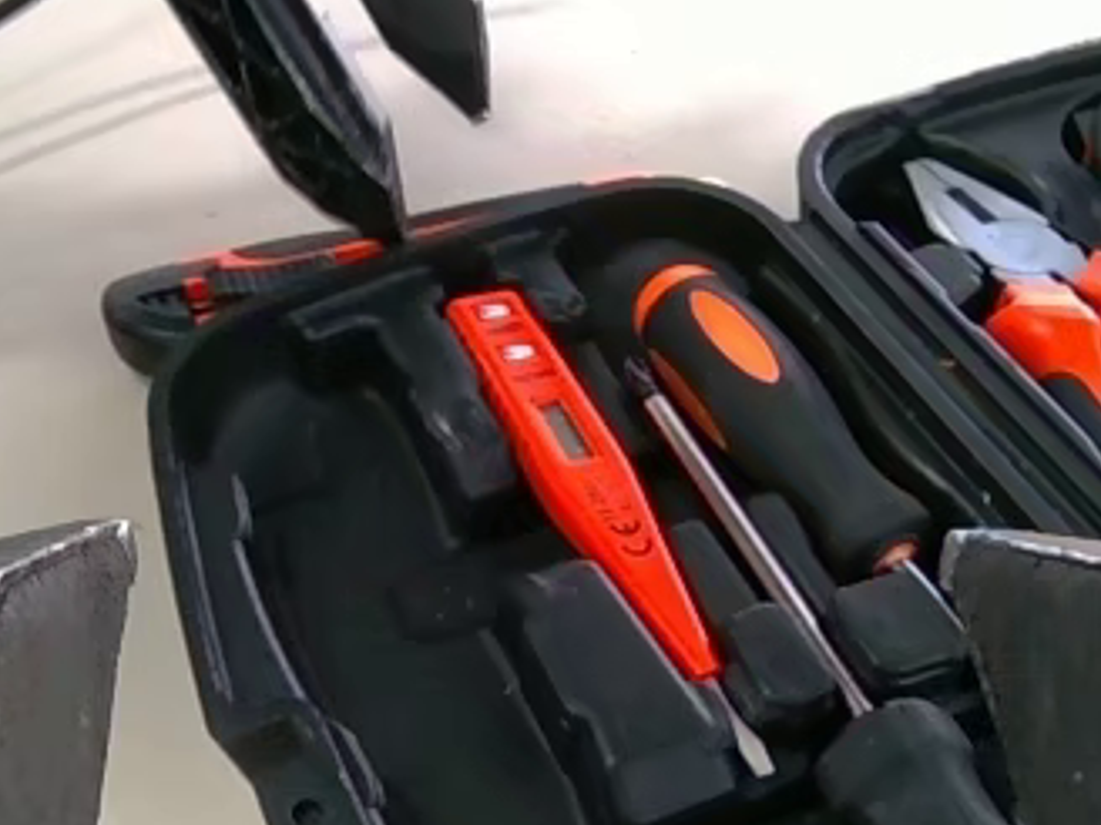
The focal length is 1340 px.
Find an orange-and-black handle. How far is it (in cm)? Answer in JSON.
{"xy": [733, 373], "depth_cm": 24.5}
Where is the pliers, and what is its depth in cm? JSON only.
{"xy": [1092, 323], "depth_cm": 23.7}
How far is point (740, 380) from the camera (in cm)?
24.4
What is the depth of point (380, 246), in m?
0.285
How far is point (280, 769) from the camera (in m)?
0.201
